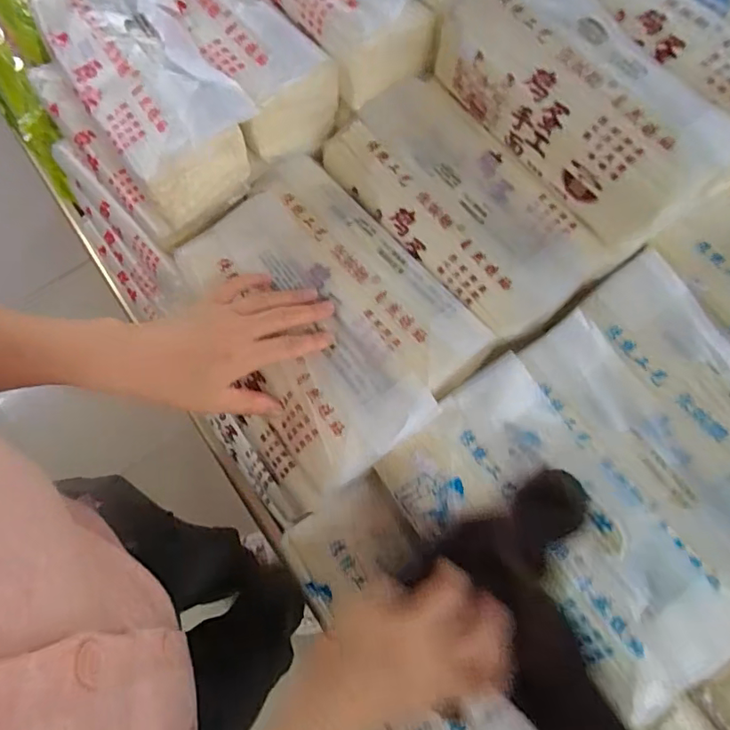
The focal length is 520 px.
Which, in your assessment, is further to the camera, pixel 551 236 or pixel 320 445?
pixel 551 236

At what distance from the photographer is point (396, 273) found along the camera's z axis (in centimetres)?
42.7

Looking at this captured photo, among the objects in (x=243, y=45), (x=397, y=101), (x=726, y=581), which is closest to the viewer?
(x=726, y=581)

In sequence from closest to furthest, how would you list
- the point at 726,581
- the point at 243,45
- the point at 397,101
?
1. the point at 726,581
2. the point at 243,45
3. the point at 397,101

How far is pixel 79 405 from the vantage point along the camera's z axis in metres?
1.393

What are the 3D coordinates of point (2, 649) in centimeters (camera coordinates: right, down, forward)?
(-12.0, 9.4, 17.3)

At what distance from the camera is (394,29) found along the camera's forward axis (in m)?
0.410

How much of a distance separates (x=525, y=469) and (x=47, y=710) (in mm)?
316

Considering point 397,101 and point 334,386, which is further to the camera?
point 397,101

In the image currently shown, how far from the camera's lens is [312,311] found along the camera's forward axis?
413 millimetres

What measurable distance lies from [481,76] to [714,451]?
0.342 m

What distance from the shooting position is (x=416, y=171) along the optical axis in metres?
0.461

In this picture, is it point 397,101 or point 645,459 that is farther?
point 397,101

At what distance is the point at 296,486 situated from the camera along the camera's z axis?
18.03 inches

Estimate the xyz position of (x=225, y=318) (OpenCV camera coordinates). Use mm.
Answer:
(-104, -35, 381)

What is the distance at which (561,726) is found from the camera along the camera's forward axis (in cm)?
36.5

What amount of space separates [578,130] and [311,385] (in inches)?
11.00

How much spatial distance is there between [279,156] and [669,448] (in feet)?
1.323

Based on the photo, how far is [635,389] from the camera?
405mm

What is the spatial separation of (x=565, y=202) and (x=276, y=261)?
0.815 feet

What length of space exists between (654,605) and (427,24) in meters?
0.478

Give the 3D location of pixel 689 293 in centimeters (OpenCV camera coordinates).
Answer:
(25.1, -5.6, 41.0)

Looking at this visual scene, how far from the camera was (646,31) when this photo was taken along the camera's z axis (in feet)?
1.370
